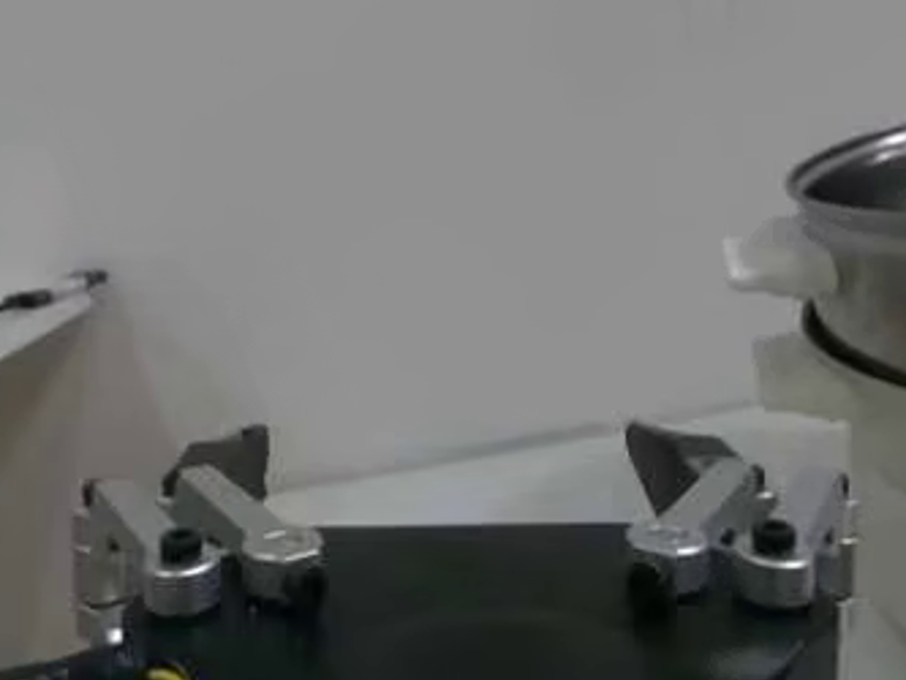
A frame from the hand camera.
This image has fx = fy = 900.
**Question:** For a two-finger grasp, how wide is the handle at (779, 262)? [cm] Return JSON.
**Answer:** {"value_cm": 4.8}

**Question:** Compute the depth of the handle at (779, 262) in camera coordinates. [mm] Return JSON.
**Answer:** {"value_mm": 411}

